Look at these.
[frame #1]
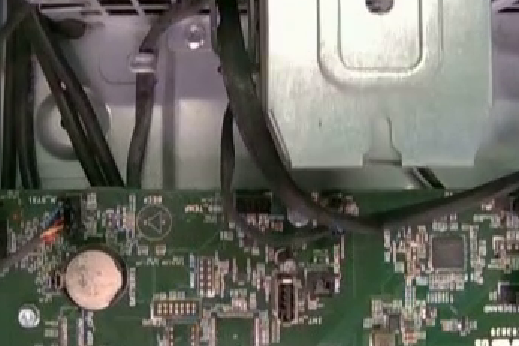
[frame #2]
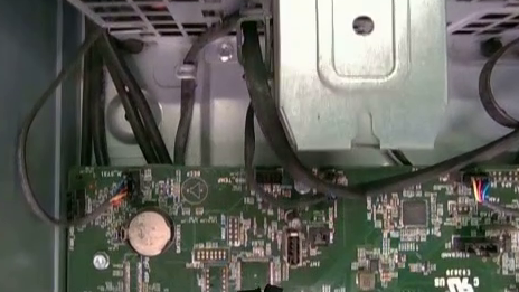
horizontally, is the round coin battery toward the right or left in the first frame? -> left
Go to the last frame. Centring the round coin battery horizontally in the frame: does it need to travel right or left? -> right
